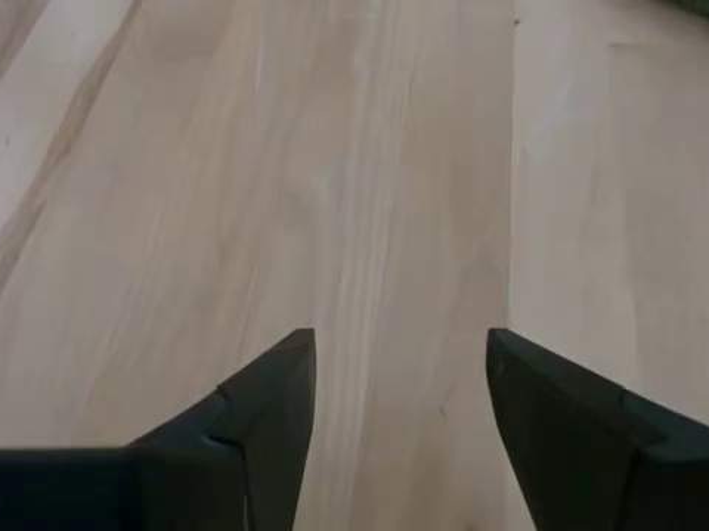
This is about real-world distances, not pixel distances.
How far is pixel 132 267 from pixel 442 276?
11.8 centimetres

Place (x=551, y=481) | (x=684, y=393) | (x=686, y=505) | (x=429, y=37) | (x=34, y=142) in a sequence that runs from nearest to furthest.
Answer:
(x=686, y=505) → (x=551, y=481) → (x=684, y=393) → (x=34, y=142) → (x=429, y=37)

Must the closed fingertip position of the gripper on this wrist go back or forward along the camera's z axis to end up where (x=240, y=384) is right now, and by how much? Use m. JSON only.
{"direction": "back", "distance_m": 0.033}

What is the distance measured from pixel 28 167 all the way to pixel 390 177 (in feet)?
0.499

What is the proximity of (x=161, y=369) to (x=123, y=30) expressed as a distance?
0.174 meters

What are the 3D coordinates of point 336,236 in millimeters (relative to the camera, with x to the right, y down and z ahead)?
(-7, -11, 187)

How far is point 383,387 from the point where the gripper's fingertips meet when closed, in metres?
0.058

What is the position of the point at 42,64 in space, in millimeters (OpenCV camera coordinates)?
(-148, -95, 224)

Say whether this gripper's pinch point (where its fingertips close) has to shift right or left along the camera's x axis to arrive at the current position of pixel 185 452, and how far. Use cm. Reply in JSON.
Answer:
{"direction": "left", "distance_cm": 3.1}

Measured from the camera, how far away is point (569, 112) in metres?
0.216

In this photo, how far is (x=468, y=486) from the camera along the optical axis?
5.90 inches

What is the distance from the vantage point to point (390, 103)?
0.709ft

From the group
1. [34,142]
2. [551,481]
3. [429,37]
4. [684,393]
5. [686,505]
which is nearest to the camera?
[686,505]

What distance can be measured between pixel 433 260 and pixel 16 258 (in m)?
0.160

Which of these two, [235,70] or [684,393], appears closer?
[684,393]

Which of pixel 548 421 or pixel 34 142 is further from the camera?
pixel 34 142

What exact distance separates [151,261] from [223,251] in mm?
28

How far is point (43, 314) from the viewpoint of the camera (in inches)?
6.76

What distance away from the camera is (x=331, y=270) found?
18.1 cm

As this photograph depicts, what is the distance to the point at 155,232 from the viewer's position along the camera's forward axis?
0.613 feet

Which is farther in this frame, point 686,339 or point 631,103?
point 631,103

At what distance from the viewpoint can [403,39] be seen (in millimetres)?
234

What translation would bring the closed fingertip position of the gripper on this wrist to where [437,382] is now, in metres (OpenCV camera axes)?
(0.018, 0.021, 0.055)

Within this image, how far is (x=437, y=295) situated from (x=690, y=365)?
9.2 centimetres

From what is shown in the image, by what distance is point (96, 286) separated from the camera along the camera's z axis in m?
0.177

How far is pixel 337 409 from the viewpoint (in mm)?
159

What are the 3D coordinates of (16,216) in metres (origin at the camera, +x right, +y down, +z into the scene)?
(-0.135, -0.020, 0.189)
